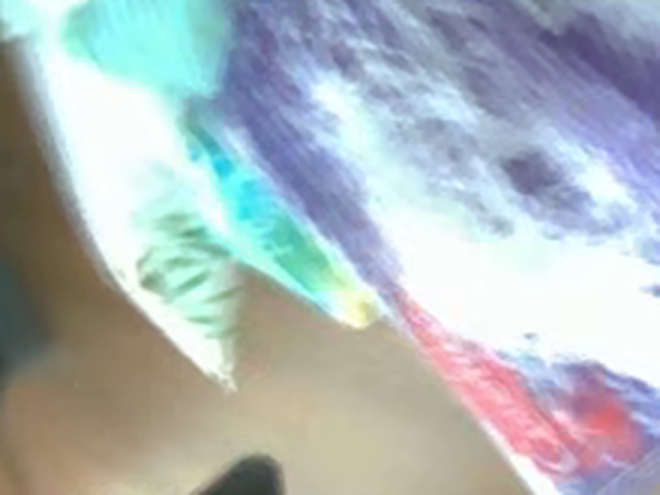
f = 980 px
Query: Estimate the depth separation of pixel [256, 259] relative to pixel [475, 349]. Use millimetres.
Result: About 115 millimetres further away.
Query: Which of these two is further from the camera: pixel [568, 421], pixel [649, 214]?
Result: The farther one is pixel [568, 421].
Query: Which one is closer up, pixel [94, 94] or pixel [646, 274]?
Result: I'd say pixel [646, 274].
Query: What is the Euclidean distance between pixel [646, 274] and pixel [568, 421]? Use millimetres.
Result: My estimate is 44 millimetres.
Query: Let me know the depth of pixel [637, 328]. Use millimetres.
Result: It's about 152 millimetres away.
Query: how far apart pixel [256, 259] and pixel [94, 94]
Use millimetres.
Result: Approximately 65 millimetres.
Query: Between pixel [649, 214] and pixel [475, 349], what's the distance? Use millimetres.
Result: Roughly 57 millimetres.
